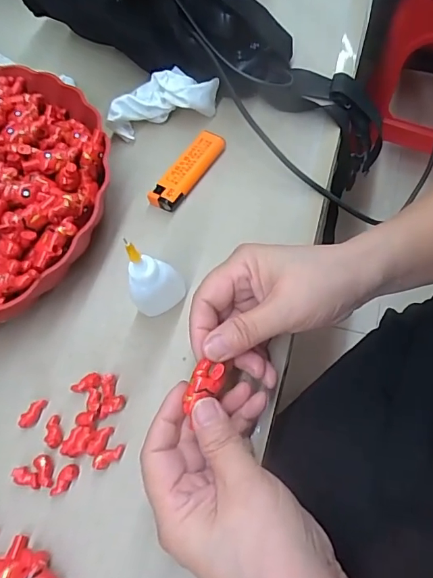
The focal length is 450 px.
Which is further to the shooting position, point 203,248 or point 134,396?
point 203,248

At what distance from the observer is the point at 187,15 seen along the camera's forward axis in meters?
0.361

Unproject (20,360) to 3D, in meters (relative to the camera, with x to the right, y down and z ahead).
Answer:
(-0.128, 0.044, 0.335)

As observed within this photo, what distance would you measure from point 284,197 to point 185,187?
81 millimetres

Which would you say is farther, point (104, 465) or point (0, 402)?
point (0, 402)

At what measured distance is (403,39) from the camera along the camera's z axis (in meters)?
0.882

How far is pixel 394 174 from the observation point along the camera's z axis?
1.165 meters

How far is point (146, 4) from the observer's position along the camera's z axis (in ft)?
1.186

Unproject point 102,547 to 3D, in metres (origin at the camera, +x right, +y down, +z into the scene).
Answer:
(-0.060, 0.141, 0.285)

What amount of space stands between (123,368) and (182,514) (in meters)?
0.110

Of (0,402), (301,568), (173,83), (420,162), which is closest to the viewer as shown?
(301,568)

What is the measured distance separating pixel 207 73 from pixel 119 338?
23.9 cm

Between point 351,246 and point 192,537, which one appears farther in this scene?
point 351,246

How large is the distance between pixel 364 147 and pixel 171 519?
352 mm

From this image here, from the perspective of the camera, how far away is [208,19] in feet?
1.200

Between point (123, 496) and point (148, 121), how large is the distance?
11.46 inches

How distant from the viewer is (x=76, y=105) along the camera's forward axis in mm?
371

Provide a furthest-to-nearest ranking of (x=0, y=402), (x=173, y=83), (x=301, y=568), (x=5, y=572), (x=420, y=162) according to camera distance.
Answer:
(x=420, y=162) > (x=173, y=83) > (x=0, y=402) > (x=5, y=572) > (x=301, y=568)

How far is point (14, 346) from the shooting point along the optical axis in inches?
13.31

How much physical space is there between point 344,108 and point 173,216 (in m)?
0.188

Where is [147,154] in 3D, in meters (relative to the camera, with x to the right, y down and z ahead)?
(-0.059, -0.122, 0.399)

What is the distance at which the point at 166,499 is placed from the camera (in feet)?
0.799

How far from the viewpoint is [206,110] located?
385mm
